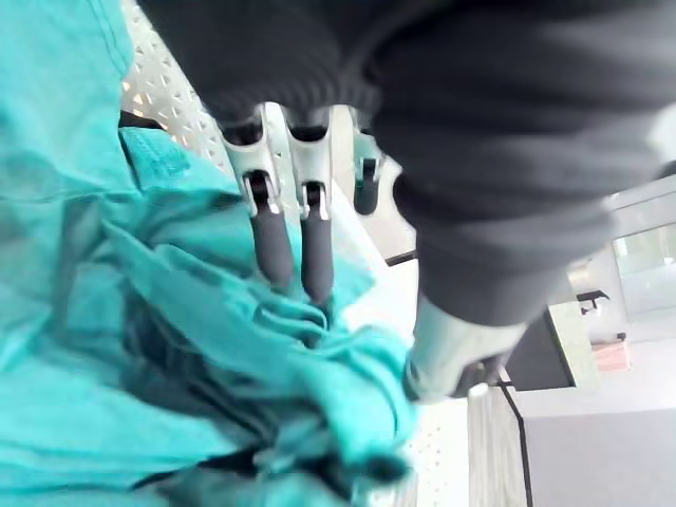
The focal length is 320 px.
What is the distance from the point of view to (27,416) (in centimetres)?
11.2

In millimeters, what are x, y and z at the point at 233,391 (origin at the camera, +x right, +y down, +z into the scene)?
(-47, 54, 132)

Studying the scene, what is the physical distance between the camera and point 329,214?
0.138 meters

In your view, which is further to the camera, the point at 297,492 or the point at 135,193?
the point at 135,193

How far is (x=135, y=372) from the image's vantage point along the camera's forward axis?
135 mm

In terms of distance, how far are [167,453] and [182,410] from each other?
0.62 inches

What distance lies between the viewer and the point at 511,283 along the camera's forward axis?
6.5 centimetres

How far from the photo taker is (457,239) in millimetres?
61

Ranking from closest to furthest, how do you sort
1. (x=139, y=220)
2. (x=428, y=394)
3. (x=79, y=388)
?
(x=428, y=394) → (x=79, y=388) → (x=139, y=220)

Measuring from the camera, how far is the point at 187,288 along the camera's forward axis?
0.137 m

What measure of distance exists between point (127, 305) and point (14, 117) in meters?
0.088

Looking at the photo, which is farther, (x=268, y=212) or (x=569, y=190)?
(x=268, y=212)

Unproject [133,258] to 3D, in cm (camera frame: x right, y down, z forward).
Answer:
(-9.3, -0.2, 14.0)

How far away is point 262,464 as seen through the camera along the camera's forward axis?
0.118 meters

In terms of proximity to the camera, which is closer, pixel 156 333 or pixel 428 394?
pixel 428 394

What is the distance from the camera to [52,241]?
133 mm

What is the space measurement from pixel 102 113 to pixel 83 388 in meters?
0.129

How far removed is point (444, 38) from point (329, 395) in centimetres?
11.3

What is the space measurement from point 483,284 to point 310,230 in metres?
0.085

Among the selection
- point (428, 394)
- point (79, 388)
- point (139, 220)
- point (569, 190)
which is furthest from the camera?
point (139, 220)

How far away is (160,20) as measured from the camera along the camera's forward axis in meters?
0.065

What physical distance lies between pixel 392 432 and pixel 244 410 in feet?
0.198

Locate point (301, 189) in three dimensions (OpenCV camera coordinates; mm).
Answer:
(-19, -30, 131)
